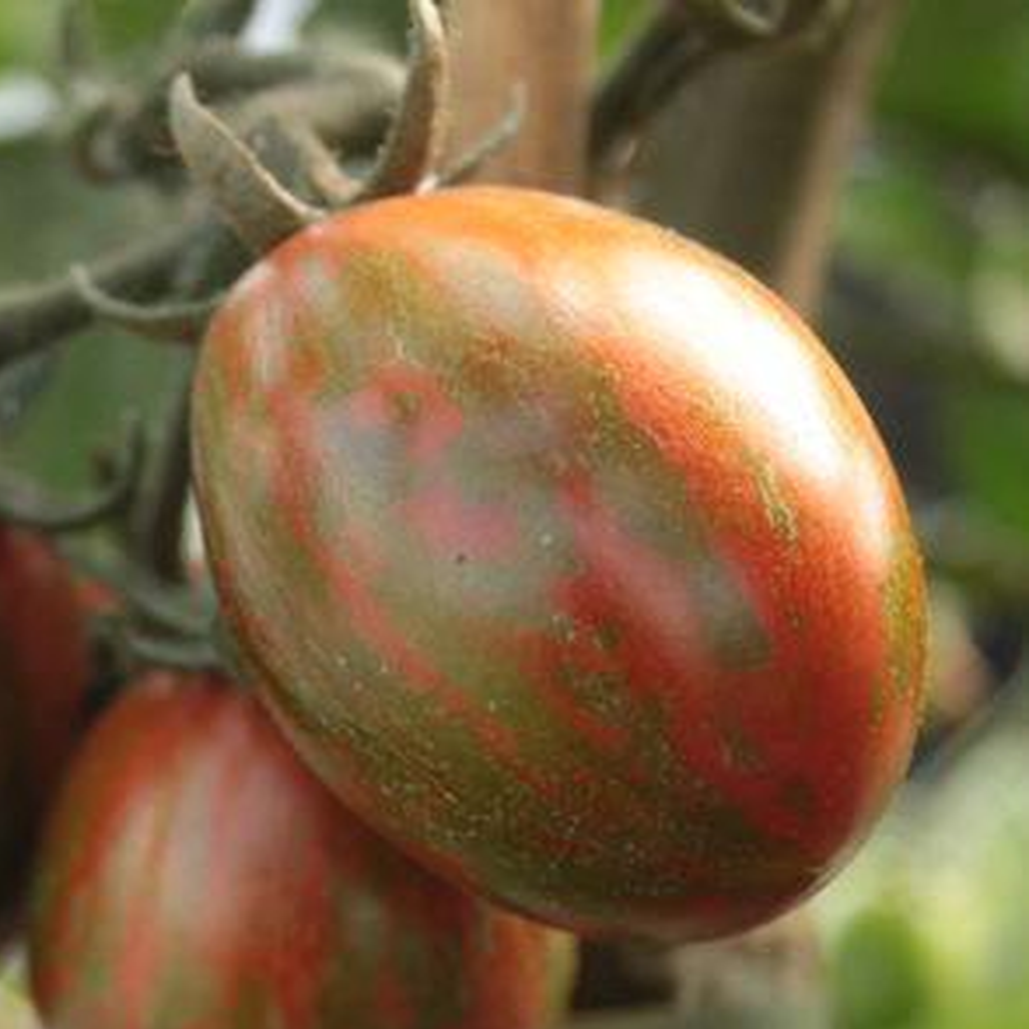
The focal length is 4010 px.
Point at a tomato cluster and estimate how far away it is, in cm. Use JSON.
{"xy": [292, 841], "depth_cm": 24.6}
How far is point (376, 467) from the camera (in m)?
0.21
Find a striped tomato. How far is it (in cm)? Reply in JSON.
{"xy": [561, 554], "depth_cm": 21.1}
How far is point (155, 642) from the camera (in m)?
0.26
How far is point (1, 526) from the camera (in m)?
0.27
